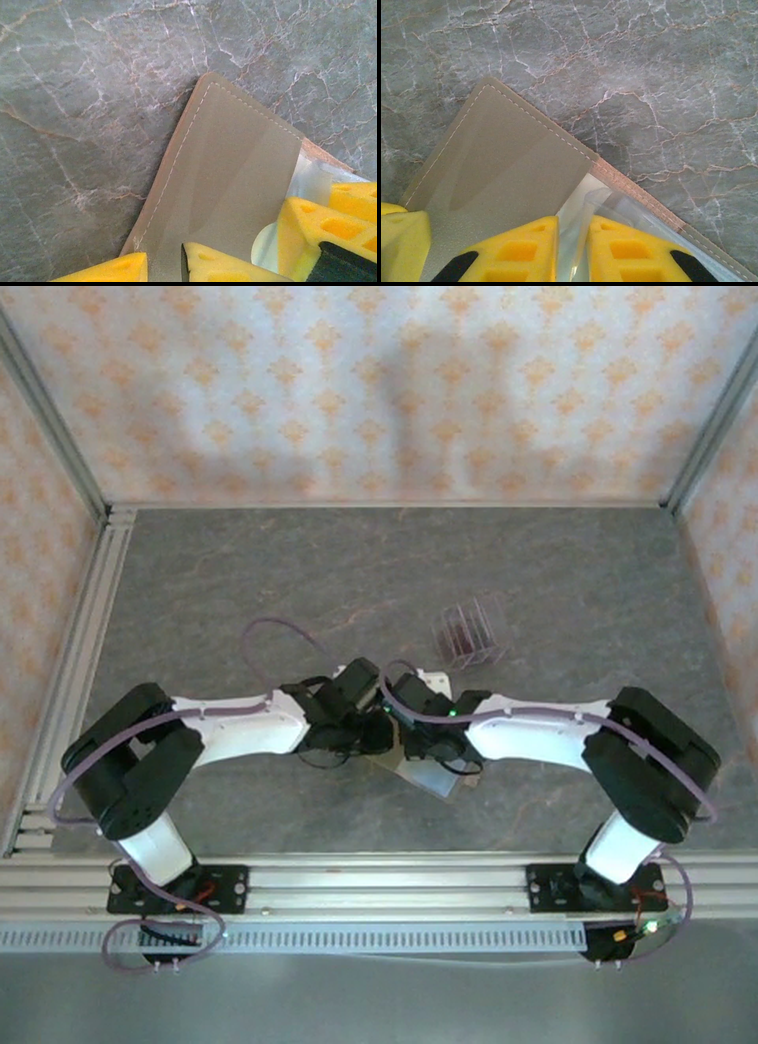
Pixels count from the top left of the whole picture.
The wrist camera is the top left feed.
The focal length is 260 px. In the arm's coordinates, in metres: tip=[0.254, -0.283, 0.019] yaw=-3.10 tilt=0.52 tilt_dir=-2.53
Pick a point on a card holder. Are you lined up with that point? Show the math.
Card holder: at (237, 166)
Where the gripper would land: (156, 248)
Offset right in the image: about 0.036 m
Offset up in the image: about 0.028 m
Image right, in the arm's axes = (cos(yaw), sin(yaw)) = (cos(-3.10), sin(-3.10)) = (-0.999, -0.042)
Image up, in the arm's axes = (-sin(yaw), cos(yaw)) = (0.042, -0.999)
Move = offset right * image right + offset up * image up = 0.036 * (-0.999, -0.042) + 0.028 * (0.042, -0.999) = (-0.035, -0.029) m
Target = tip + move = (0.254, -0.283) + (-0.035, -0.029) = (0.219, -0.312) m
Length of the move = sqrt((-0.035)^2 + (-0.029)^2) = 0.045 m
Lined up (within 0.02 m)? 0.045 >= 0.02, so no
